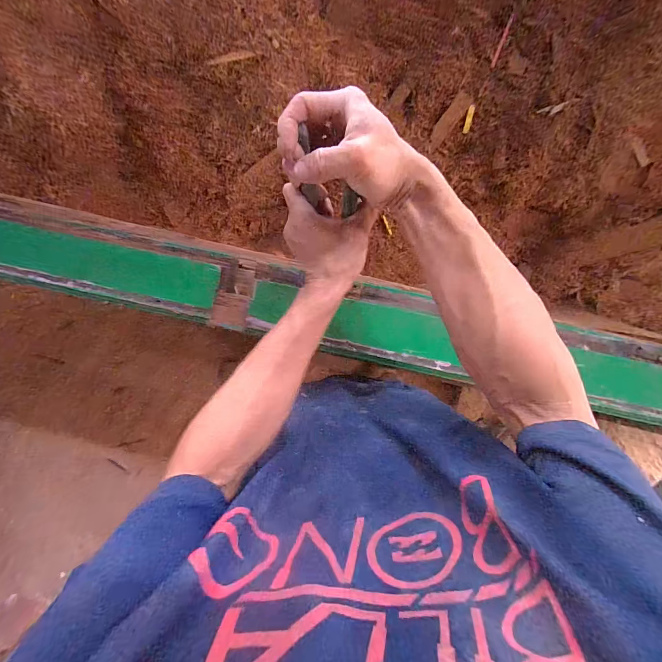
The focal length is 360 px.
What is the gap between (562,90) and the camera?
2.335ft

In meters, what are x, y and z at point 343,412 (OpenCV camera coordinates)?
(0.015, 0.101, 0.441)

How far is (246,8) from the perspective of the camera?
2.228 feet

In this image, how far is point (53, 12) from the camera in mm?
716

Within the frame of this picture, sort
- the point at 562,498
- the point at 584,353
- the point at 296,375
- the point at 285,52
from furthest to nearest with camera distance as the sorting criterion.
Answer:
1. the point at 285,52
2. the point at 584,353
3. the point at 296,375
4. the point at 562,498

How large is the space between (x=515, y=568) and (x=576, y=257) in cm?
106.0

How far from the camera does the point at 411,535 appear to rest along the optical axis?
0.285 meters

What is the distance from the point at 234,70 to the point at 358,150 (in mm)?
668

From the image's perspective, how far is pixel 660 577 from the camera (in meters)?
0.186

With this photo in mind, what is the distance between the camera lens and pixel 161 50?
0.730 meters

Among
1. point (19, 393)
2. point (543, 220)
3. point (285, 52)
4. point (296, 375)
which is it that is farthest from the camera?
point (19, 393)

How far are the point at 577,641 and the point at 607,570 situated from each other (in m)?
0.040

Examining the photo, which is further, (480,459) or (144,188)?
(144,188)

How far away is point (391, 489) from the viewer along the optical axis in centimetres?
32.8

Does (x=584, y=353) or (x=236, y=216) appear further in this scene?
(x=236, y=216)

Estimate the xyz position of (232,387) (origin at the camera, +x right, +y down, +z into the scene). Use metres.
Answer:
(-0.094, 0.054, 0.339)

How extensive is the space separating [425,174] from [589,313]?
1123mm

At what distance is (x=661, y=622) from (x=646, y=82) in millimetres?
953

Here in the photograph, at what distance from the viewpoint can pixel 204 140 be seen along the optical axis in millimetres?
806

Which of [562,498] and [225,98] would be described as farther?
[225,98]

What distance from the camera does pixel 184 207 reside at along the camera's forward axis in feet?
2.818

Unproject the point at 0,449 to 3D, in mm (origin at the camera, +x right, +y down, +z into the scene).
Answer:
(-1157, 414, 1239)

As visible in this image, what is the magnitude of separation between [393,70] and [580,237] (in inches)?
26.47
